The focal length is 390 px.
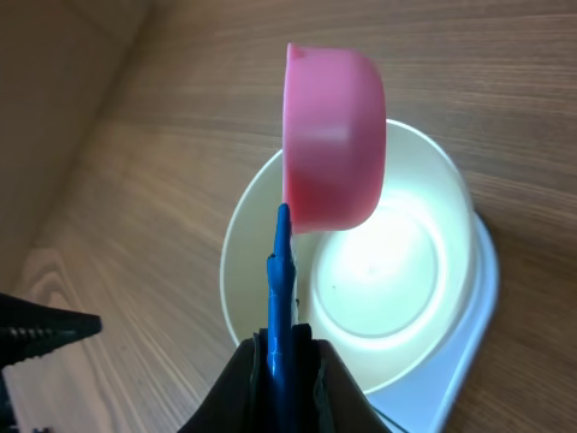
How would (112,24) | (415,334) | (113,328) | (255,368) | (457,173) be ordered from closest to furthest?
(255,368)
(457,173)
(415,334)
(113,328)
(112,24)

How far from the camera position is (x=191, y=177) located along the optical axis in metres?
0.525

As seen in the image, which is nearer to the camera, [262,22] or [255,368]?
[255,368]

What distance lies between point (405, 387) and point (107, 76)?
0.837 m

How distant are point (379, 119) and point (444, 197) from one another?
13.0 centimetres

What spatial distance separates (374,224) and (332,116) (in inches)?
6.60

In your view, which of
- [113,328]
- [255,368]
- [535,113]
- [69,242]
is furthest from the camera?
[69,242]

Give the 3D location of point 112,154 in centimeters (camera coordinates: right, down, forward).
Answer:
(-32.2, -11.3, 71.0)

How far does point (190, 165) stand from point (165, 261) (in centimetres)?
13.5

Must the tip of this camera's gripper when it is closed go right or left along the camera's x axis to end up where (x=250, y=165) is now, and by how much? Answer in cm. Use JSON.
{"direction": "left", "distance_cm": 4.4}

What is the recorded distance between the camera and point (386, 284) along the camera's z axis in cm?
26.3

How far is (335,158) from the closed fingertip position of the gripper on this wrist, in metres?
0.065

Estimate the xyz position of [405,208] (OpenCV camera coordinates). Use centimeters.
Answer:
(8.1, -0.5, 26.8)

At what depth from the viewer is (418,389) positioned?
9.66 inches

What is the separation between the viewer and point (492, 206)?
0.275m

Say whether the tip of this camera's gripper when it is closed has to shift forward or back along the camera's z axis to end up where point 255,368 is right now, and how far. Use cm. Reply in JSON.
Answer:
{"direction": "back", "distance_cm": 1.8}

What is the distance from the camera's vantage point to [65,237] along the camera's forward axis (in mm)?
725

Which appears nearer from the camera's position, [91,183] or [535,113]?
[535,113]

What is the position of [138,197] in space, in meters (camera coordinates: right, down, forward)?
(-0.230, -0.029, 0.597)

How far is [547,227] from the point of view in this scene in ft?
0.821

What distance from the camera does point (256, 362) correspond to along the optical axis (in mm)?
79

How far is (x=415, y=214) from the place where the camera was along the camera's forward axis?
0.864ft

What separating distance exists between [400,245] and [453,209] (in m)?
0.046

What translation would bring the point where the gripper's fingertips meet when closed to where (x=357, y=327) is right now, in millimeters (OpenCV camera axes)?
(48, 41, 172)

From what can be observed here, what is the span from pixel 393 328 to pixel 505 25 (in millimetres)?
259

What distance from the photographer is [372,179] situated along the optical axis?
13.4cm

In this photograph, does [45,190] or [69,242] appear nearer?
[69,242]
